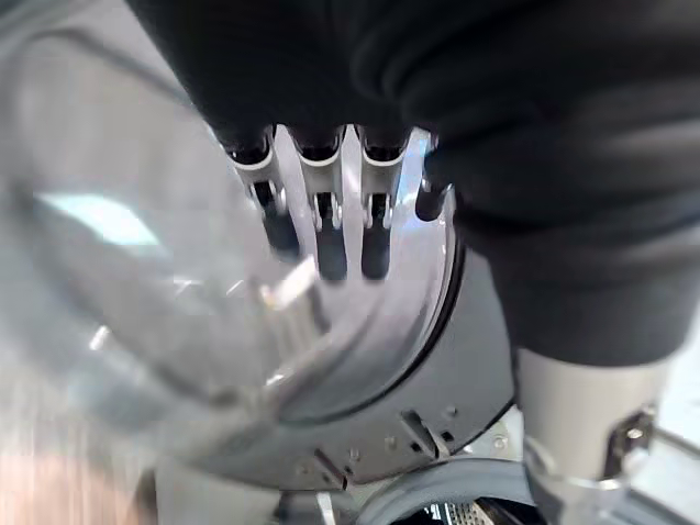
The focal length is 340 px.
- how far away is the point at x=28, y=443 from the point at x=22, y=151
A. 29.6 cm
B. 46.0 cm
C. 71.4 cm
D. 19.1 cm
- A
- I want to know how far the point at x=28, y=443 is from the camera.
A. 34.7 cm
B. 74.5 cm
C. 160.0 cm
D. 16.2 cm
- A
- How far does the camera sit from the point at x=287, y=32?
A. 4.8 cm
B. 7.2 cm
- B
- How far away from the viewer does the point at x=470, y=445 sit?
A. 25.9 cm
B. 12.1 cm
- A
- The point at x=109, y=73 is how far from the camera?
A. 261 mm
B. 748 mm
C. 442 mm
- A
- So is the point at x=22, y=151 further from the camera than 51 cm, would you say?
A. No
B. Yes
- A
